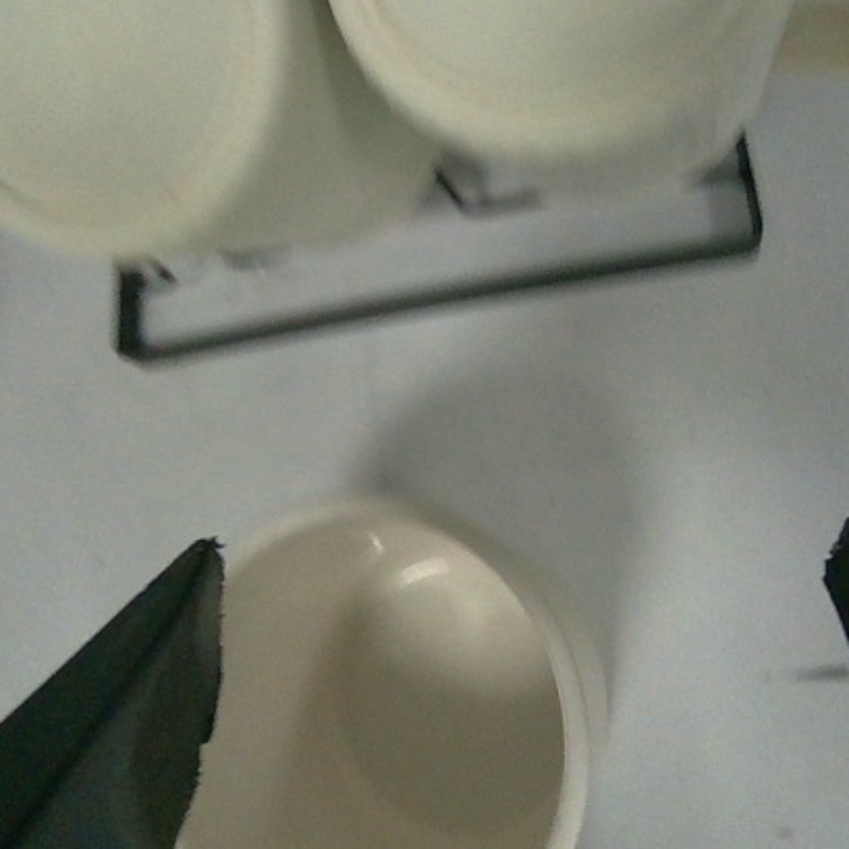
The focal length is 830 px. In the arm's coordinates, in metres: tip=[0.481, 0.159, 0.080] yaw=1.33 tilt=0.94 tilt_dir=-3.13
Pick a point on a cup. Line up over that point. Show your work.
Cup: pixel (405, 683)
Spot straight below the gripper: (612, 627)
Error right in the image ~ -0.061 m
Error up in the image ~ -0.016 m
Image right, in the arm's axes = (cos(yaw), sin(yaw)) = (cos(1.33), sin(1.33)) = (0.238, 0.971)
Image up, in the arm's axes = (-sin(yaw), cos(yaw)) = (-0.971, 0.238)
Move = error right * image right + error up * image up = -0.061 * (0.238, 0.971) + (-0.016) * (-0.971, 0.238) = (0.001, -0.063) m
Target = tip + move = (0.481, 0.159) + (0.001, -0.063) = (0.482, 0.096) m
Distance to move = sqrt(0.001**2 + (-0.063)**2) = 0.063 m
Lined up before moving (within 0.02 m)? 0.063 >= 0.02, so no
